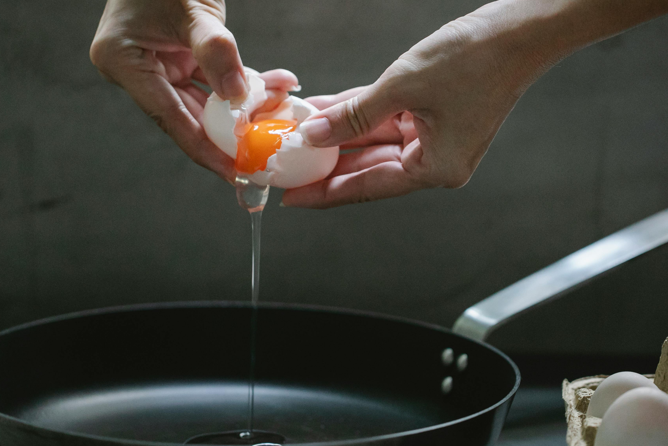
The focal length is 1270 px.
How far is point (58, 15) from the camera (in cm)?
67.7
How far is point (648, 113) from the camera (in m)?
0.69
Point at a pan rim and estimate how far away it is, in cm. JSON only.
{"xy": [229, 305], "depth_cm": 63.8}
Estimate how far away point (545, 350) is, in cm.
71.2
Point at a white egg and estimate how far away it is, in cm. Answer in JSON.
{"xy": [292, 145], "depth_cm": 56.5}
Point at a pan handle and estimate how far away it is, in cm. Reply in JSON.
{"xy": [600, 259], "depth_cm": 59.7}
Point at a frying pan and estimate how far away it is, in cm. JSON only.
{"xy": [308, 395], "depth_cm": 62.9}
